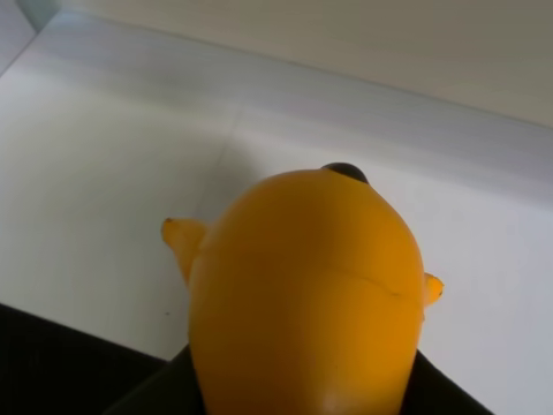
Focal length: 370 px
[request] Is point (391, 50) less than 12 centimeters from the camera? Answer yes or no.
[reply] No
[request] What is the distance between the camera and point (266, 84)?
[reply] Approx. 24.2 centimeters
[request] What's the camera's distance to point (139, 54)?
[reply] Approx. 25.3 centimeters
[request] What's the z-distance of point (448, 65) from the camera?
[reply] Approx. 21.5 centimeters
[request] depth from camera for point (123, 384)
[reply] Approx. 16.4 centimeters
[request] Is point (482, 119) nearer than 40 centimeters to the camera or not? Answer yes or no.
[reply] Yes
